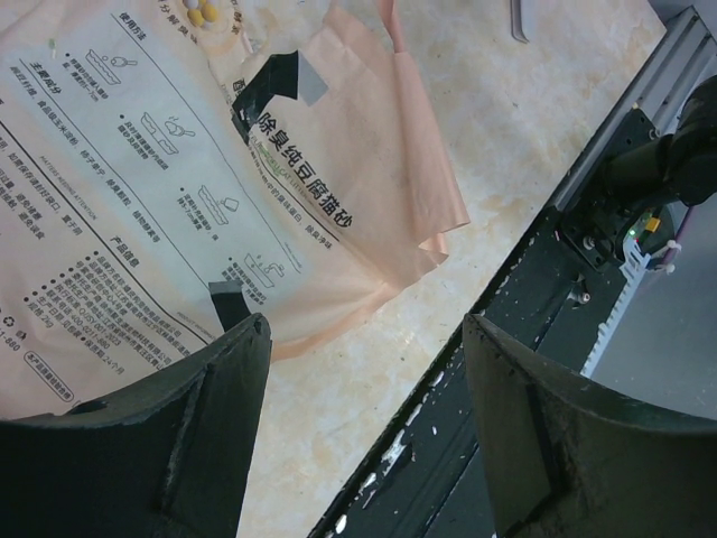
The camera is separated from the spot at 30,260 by 0.195 m.
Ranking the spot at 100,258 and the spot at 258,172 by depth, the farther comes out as the spot at 258,172.
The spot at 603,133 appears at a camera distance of 0.460 m.
